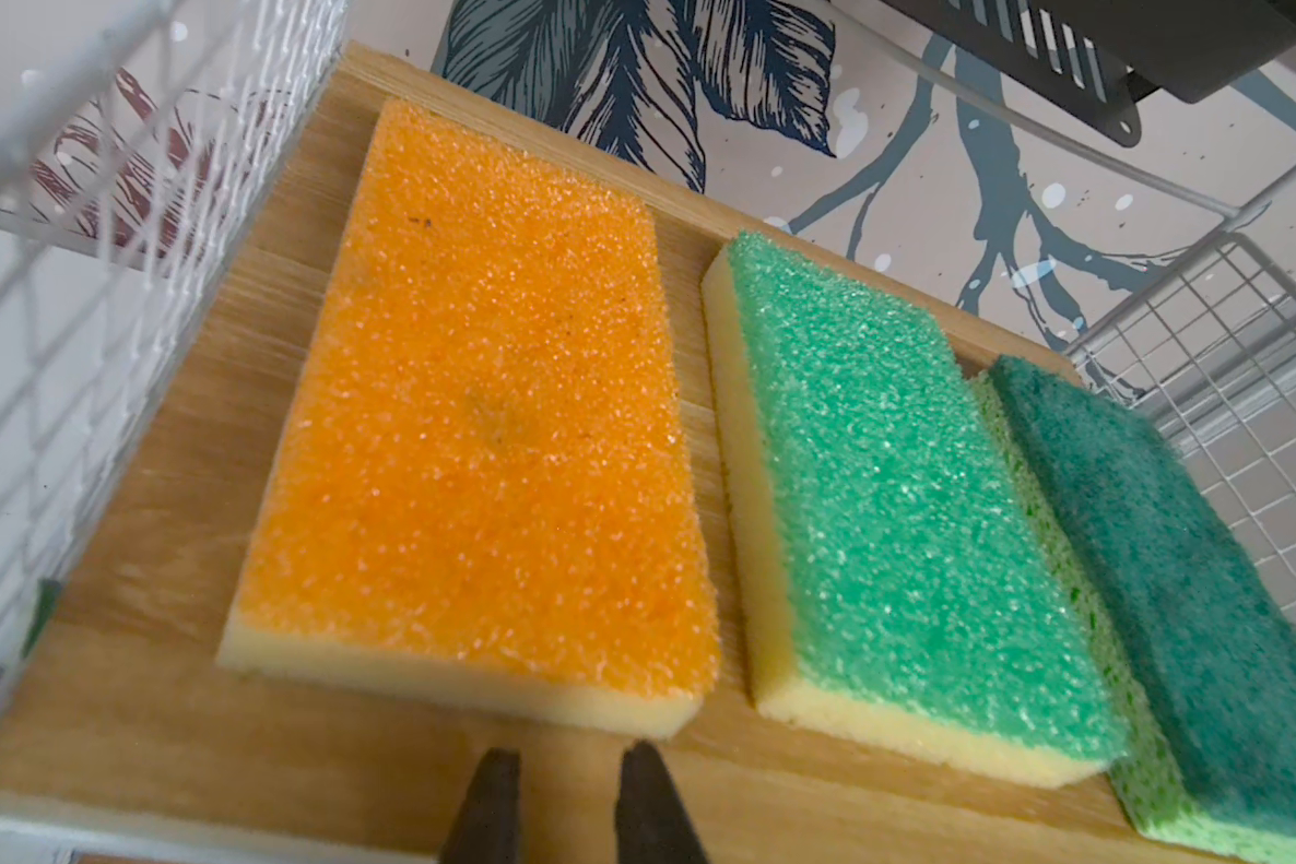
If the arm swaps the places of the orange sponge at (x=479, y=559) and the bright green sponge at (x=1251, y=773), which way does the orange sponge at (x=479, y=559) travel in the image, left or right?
right
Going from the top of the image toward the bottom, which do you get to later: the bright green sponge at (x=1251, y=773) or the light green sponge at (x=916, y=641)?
the bright green sponge
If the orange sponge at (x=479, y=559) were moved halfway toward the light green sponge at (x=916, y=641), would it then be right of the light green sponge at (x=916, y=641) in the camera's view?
no
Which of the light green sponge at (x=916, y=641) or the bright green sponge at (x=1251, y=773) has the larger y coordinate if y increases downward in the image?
the bright green sponge
